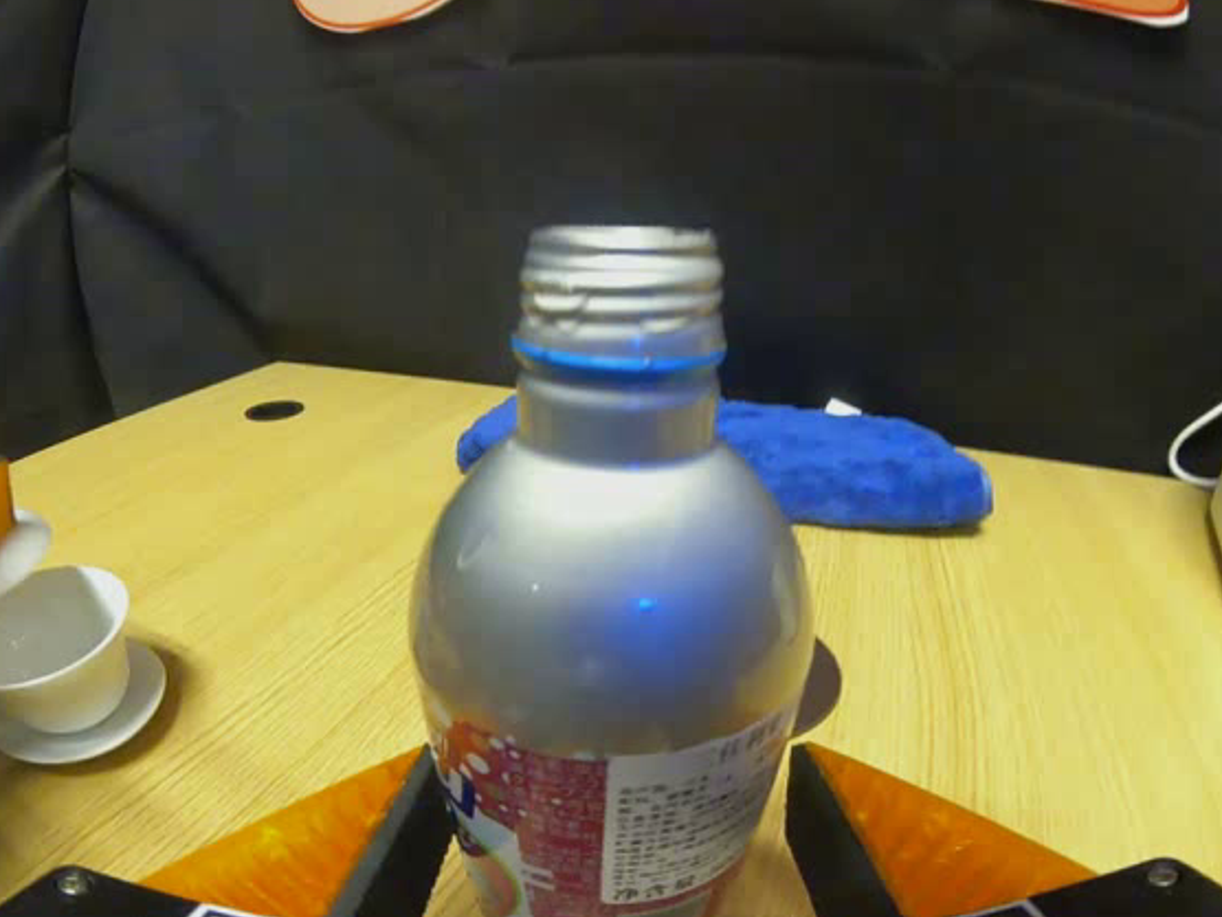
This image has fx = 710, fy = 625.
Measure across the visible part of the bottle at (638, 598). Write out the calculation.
True size ~ 5.2 cm
Opposite edges: (413, 648), (802, 563)
Size in the image = sqrt((802 - 413)**2 + (648 - 563)**2) = 398 px
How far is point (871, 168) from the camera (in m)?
0.38
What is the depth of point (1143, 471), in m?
0.40
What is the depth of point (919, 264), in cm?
40.1
